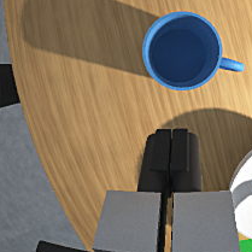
Looking through the camera, the mug at (185, 51) is about 11 in away.
Pixel (60, 176) lies at roughly 15 in from the camera.
Of pixel (74, 216) and pixel (41, 70), the lower depth value goes to pixel (41, 70).
